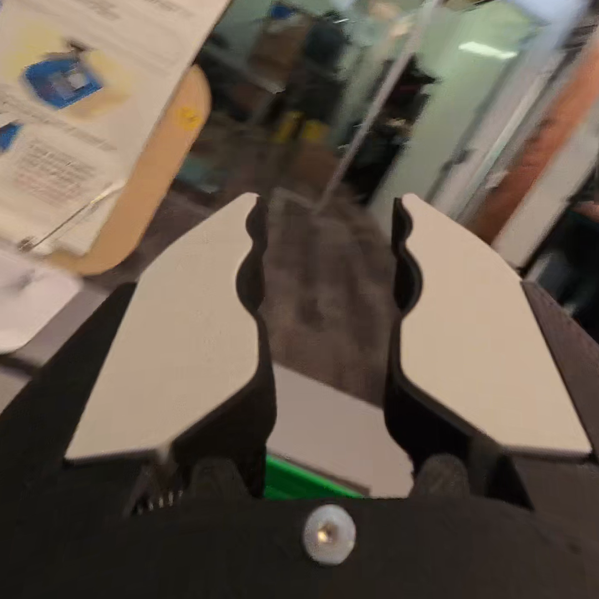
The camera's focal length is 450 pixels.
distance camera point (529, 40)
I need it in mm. Roughly 3396 mm.
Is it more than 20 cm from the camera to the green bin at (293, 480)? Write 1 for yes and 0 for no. 1
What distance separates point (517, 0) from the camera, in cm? It's 317.8 cm away.
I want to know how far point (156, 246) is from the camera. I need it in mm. Point (156, 246) sits about 2263 mm away.
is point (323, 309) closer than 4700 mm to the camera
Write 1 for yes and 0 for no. 1
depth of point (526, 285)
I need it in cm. 8.9 cm.
